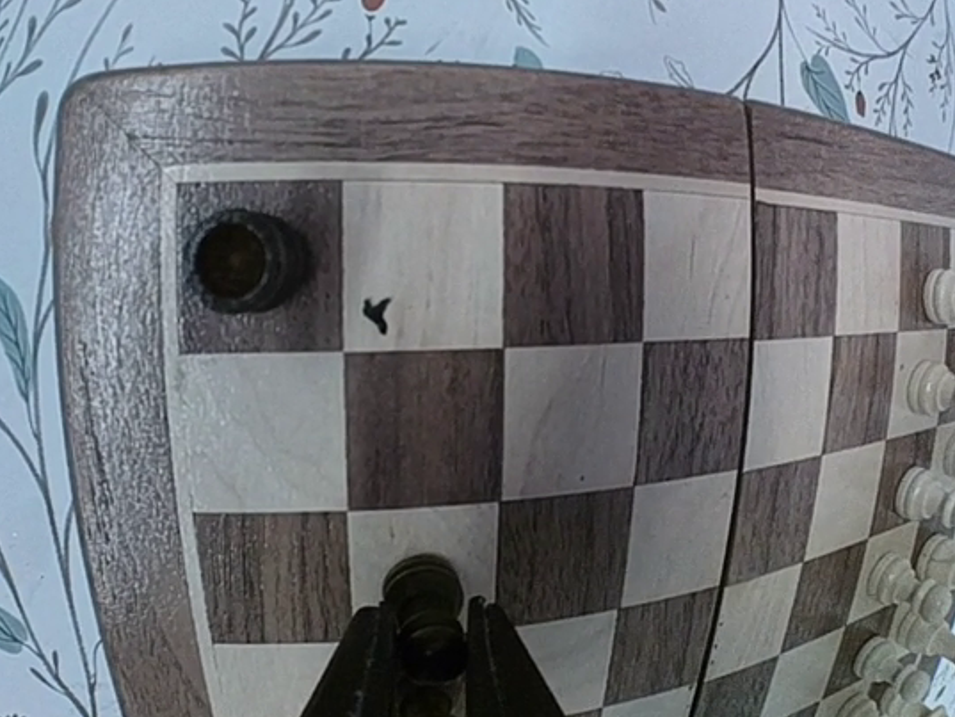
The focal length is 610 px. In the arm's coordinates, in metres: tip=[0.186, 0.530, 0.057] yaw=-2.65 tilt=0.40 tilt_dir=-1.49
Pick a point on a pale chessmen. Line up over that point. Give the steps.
Pale chessmen: pixel (925, 495)
Going straight down, the gripper lands at: (428, 628)
Gap right in the image ~ 0.148 m
Gap up in the image ~ -0.005 m (measured in the arm's xy plane; from this camera angle, the point appears above the landing spot)
Image right, in the arm's axes = (cos(yaw), sin(yaw)) = (cos(-2.65), sin(-2.65)) = (-0.882, -0.472)
Image up, in the arm's axes = (-sin(yaw), cos(yaw)) = (0.472, -0.882)
Move = gap right * image right + gap up * image up = 0.148 * (-0.882, -0.472) + (-0.005) * (0.472, -0.882) = (-0.133, -0.065) m
New position = tip + move = (0.186, 0.530) + (-0.133, -0.065) = (0.053, 0.465) m
Distance to move = sqrt((-0.133)**2 + (-0.065)**2) = 0.148 m
Lined up before moving (within 0.02 m)? 0.148 >= 0.02, so no
